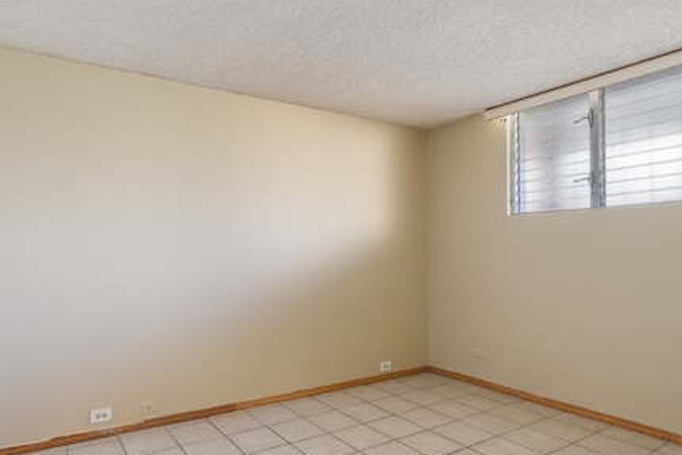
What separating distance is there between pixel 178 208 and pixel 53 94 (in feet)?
3.60

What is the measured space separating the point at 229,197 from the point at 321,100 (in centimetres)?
118

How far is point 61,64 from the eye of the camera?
2.57m

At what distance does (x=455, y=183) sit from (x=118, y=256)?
3312 mm

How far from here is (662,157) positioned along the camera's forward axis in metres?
3.30

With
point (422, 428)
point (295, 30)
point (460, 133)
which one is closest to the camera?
point (295, 30)

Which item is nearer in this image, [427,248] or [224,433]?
[224,433]

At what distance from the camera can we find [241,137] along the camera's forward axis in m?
3.38

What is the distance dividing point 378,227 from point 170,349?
91.6 inches

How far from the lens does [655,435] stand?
3.15m

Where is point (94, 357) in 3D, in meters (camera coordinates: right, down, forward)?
(-1.70, 0.90, 2.57)

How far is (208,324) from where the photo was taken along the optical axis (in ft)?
10.2

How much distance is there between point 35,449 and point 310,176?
9.57 feet

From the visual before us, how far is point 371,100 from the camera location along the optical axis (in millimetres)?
3749

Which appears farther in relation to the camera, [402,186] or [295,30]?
[402,186]

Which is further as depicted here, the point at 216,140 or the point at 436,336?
the point at 436,336

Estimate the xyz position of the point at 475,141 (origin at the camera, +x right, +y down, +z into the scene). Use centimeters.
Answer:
(125, -82, 435)

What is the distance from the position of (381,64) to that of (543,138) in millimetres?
1775

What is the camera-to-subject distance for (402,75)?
324cm

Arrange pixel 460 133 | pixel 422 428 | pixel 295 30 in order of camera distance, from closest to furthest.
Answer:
pixel 295 30, pixel 422 428, pixel 460 133

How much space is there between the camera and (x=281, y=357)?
138 inches

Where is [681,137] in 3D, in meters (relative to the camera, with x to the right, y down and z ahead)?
(2.25, -0.59, 3.24)

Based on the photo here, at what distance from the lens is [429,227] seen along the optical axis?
15.5 feet
